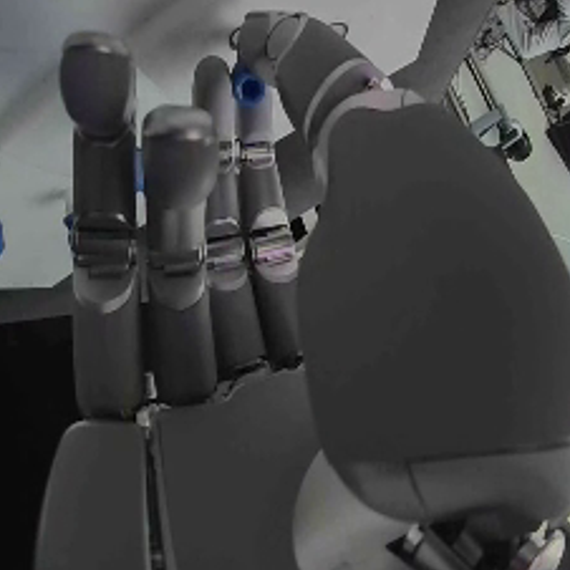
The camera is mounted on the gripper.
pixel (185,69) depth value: 12.9 cm.
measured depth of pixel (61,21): 8.4 cm.
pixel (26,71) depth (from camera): 9.3 cm.
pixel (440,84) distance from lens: 33.9 cm.
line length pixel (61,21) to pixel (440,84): 38.4 cm.
